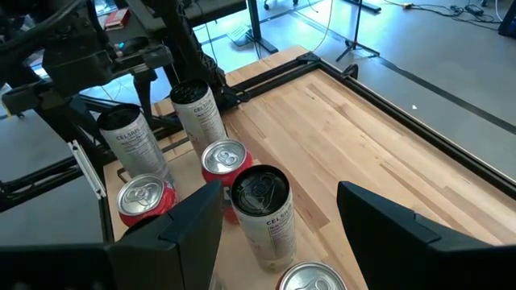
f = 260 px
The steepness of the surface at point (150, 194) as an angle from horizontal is 2 deg.
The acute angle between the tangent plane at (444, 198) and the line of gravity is 90 deg.
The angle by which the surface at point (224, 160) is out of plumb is 90 deg.
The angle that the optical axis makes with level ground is 47 deg.
